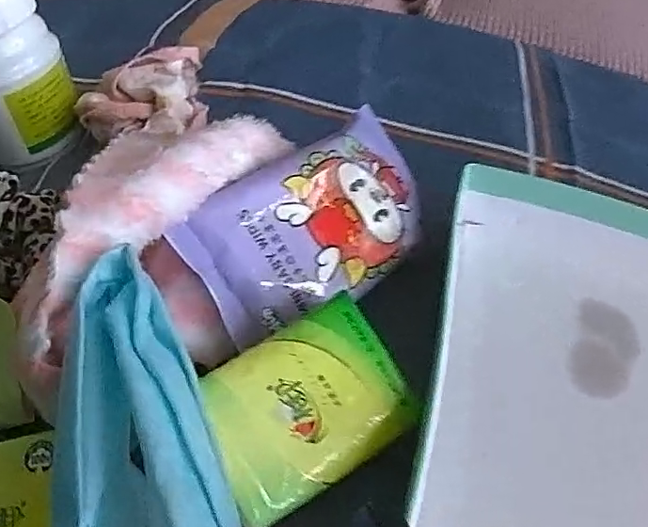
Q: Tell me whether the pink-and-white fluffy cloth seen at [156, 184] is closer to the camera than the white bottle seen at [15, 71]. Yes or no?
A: Yes.
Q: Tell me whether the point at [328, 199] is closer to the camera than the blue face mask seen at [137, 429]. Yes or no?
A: No.
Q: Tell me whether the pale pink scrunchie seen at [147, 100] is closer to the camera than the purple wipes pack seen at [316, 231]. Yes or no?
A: No.
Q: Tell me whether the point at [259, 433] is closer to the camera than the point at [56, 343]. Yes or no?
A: No.
